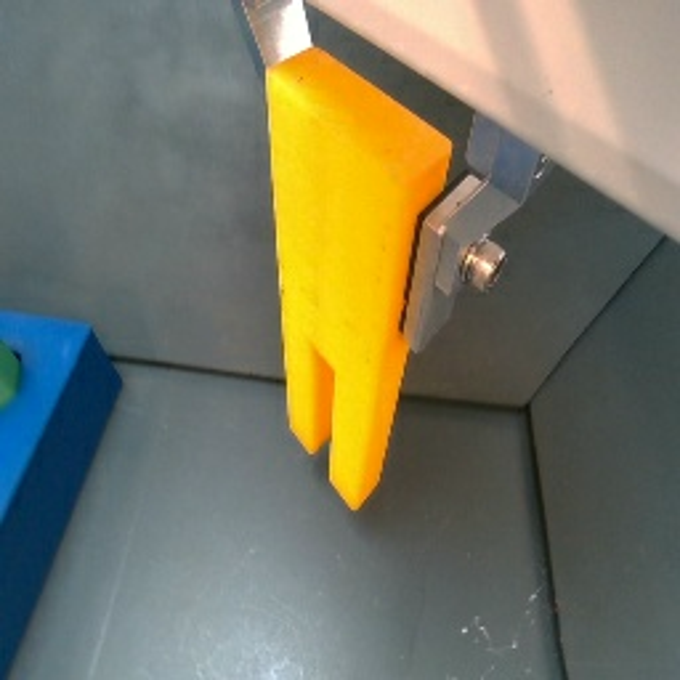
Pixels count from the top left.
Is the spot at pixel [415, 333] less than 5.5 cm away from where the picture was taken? no
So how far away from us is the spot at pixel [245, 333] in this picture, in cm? 29.1
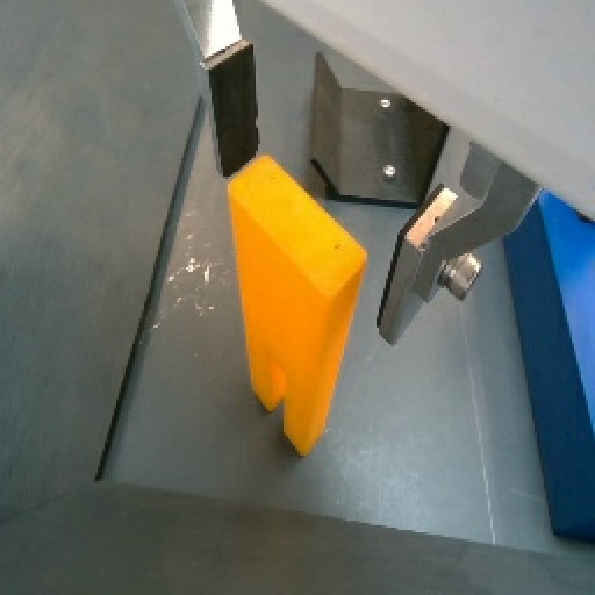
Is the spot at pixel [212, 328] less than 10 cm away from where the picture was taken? no
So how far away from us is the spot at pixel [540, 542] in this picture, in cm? 22.3
